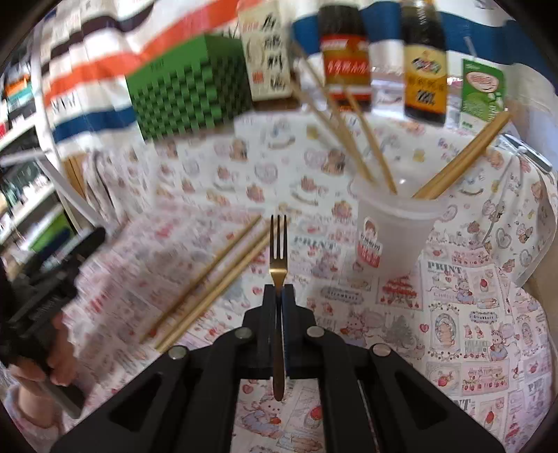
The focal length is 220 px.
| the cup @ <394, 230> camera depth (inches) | 6.5 |
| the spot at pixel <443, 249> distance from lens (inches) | 8.8 |
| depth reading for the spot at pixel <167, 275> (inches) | 9.7 |
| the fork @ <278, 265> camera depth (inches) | 5.0 |
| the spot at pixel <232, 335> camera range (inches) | 3.0 |
